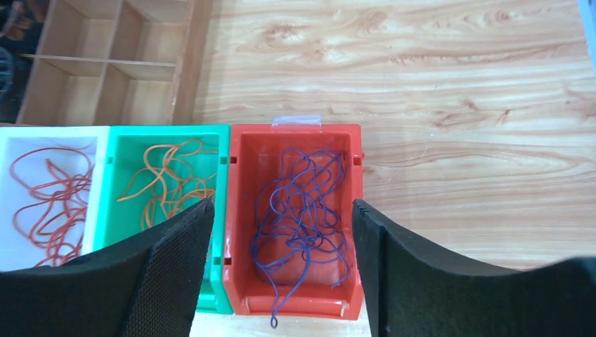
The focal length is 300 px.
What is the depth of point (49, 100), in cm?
36.3
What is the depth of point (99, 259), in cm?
7.4
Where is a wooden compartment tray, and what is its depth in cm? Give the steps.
Position in the image: (119, 57)
Endpoints: (34, 62), (200, 62)
Span in the image = 200 - 34 = 166 px
True span ≈ 18.6 cm
Distance from the camera = focal length · true span / span in the image = 300 · 18.6 / 166 = 33.6 cm
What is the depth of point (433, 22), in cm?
37.1
